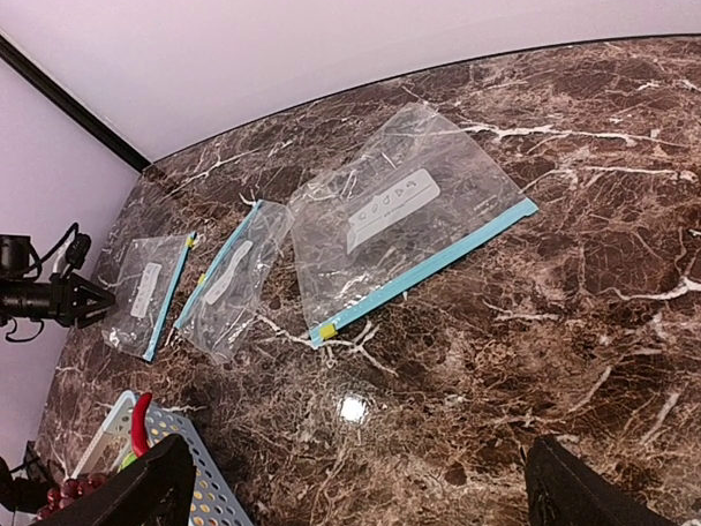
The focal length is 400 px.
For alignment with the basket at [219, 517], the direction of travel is left.
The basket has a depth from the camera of 10.4 in.
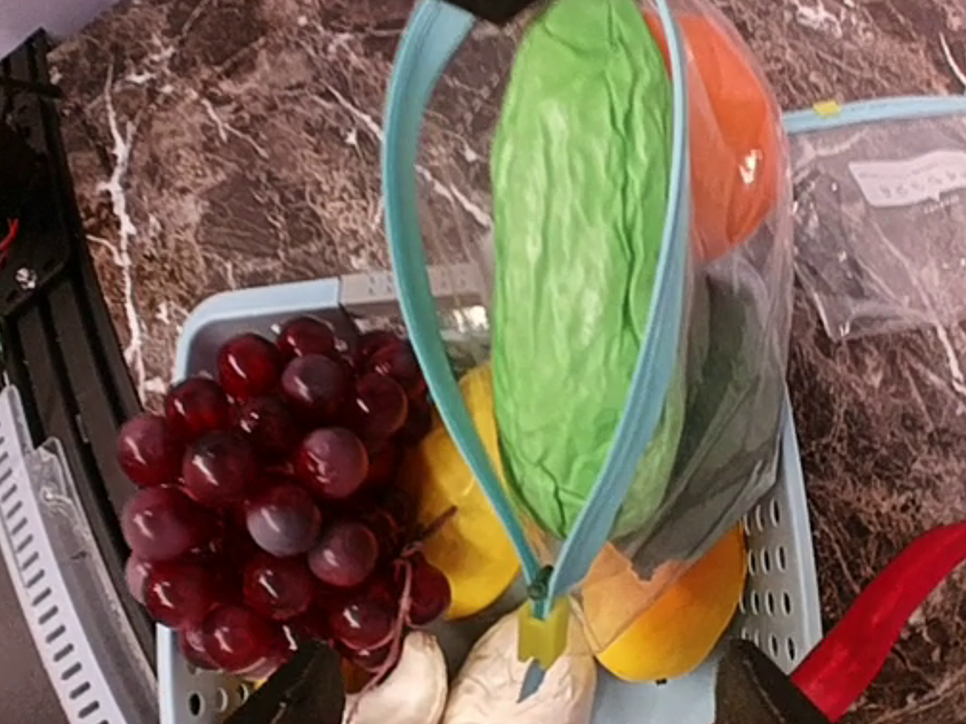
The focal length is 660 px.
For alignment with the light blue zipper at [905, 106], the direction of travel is right.
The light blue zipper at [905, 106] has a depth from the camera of 12.8 in.
